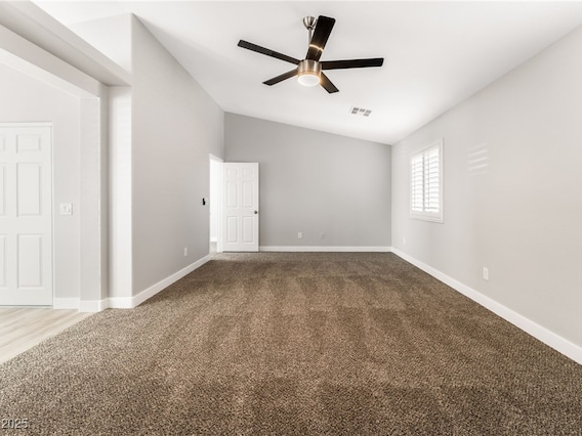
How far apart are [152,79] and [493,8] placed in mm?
3416

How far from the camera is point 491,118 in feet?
10.1

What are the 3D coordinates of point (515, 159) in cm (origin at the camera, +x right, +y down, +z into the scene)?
(215, -56, 271)

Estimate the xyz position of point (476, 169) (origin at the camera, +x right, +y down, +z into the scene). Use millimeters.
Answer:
(2193, -573, 3364)

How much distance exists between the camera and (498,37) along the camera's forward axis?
2.31 meters

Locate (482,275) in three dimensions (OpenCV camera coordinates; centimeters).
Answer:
(217, 66, 323)

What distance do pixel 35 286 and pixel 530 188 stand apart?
5.04 m

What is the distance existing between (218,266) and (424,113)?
4180mm

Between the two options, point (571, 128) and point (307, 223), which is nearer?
point (571, 128)

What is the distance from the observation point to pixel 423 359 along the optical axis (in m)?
2.04

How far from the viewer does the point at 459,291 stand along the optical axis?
3648 millimetres

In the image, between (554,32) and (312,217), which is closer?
(554,32)

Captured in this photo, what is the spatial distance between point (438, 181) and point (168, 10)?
406cm

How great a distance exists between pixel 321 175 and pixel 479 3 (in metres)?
4.82

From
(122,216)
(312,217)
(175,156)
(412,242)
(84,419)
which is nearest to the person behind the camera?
(84,419)

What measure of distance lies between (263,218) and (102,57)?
4.50 meters

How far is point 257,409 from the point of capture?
1.55m

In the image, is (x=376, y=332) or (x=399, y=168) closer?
(x=376, y=332)

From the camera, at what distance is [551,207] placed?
2296 millimetres

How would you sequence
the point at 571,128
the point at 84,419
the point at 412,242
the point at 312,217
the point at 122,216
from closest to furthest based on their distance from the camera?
the point at 84,419 → the point at 571,128 → the point at 122,216 → the point at 412,242 → the point at 312,217

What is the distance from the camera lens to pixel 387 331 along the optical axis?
2.52m

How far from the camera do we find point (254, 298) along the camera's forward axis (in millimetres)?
3424

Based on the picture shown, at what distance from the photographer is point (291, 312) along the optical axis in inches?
117
